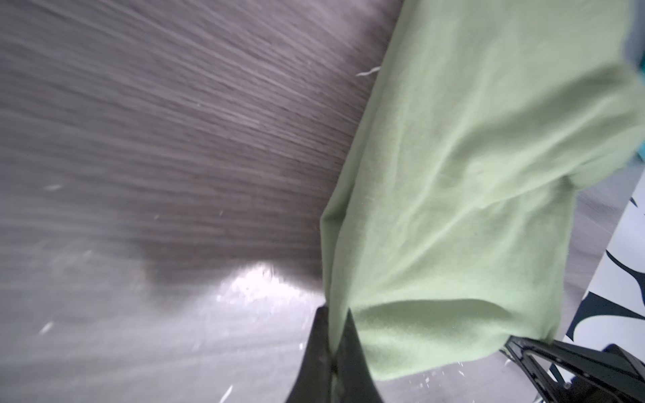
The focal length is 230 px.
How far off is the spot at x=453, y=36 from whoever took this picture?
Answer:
roughly 9.8 cm
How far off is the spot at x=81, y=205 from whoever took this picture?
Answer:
roughly 7.4 cm
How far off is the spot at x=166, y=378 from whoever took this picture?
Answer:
roughly 10.1 cm
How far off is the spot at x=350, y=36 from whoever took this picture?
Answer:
roughly 9.8 cm
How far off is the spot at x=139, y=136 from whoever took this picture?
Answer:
roughly 7.6 cm
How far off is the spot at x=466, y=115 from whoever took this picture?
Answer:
roughly 10.7 cm
